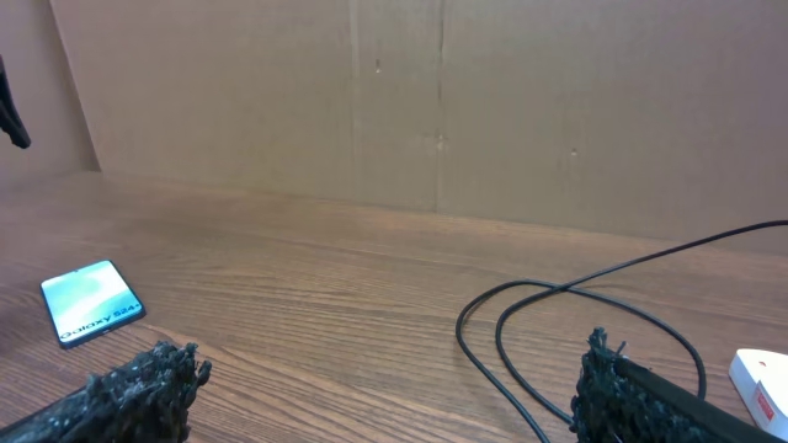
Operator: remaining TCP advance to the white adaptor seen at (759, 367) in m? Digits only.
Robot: 0.162
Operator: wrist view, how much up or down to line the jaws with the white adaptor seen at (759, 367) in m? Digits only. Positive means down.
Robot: +0.160
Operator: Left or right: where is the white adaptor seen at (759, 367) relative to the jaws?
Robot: right
